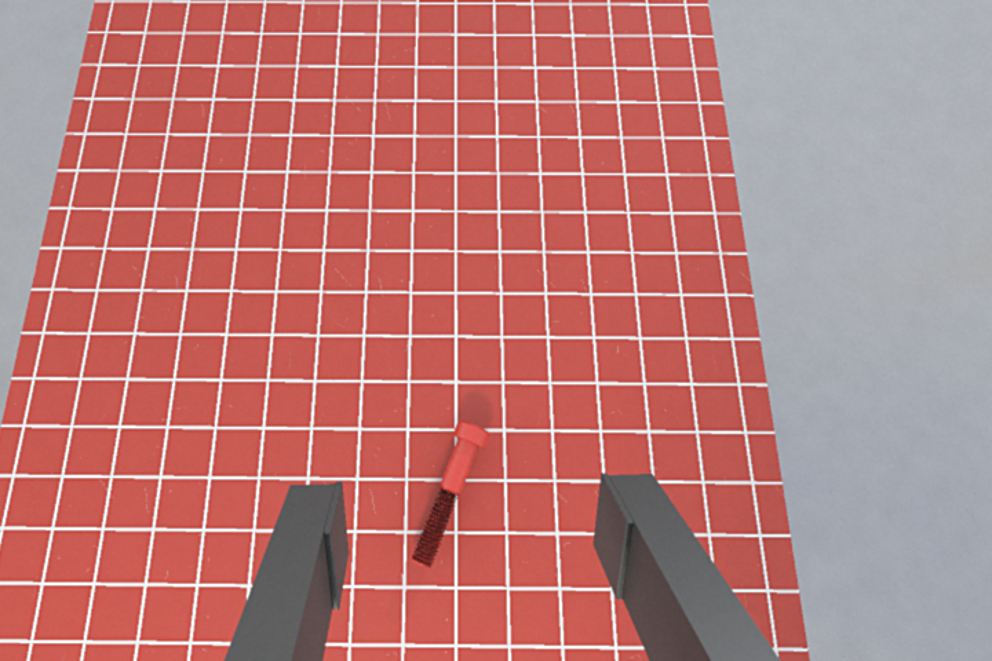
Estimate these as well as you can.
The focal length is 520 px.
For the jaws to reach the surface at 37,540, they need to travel 11.0 inches left, 7.0 inches down and 7.5 inches forward.
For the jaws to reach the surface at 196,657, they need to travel 6.4 inches left, 9.3 inches down and 5.8 inches forward.
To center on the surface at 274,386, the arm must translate left.
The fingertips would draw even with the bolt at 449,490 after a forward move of 7.3 inches.
